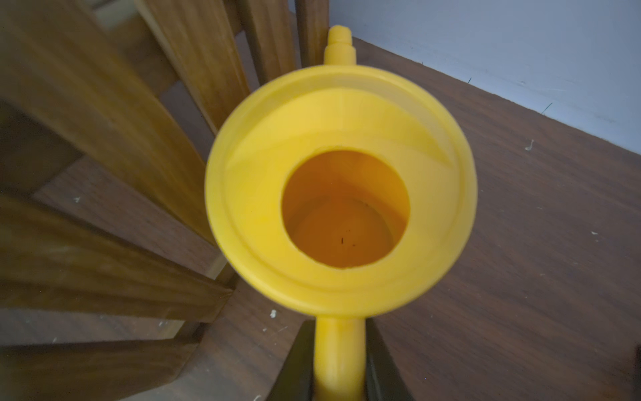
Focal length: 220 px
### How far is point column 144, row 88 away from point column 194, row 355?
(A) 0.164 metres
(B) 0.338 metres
(A)

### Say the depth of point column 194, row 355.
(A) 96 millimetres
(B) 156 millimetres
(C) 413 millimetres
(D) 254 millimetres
(B)

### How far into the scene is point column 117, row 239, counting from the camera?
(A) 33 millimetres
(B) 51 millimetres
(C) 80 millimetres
(C)

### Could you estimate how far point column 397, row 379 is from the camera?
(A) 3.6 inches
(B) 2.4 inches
(B)

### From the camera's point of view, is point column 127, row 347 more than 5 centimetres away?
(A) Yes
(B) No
(A)

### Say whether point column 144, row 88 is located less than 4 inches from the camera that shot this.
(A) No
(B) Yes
(B)

